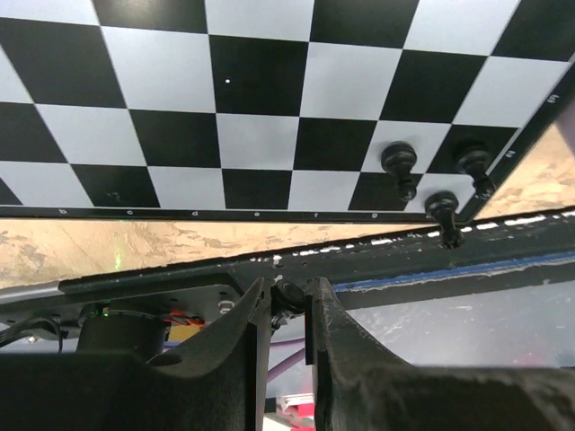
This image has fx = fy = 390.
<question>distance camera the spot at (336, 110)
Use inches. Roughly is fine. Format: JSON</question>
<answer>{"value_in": 6}</answer>
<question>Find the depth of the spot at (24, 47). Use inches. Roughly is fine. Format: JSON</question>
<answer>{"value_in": 5}</answer>
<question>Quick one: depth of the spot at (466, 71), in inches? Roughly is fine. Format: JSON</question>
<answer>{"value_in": 5}</answer>
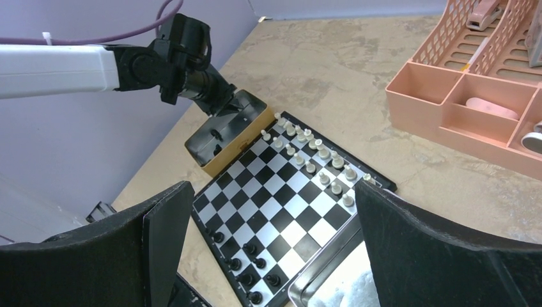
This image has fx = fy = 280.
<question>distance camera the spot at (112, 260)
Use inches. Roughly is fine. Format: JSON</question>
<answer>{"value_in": 3}</answer>
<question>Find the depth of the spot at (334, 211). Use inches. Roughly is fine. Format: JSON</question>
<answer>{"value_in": 17}</answer>
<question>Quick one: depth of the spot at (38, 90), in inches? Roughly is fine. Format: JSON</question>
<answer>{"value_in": 12}</answer>
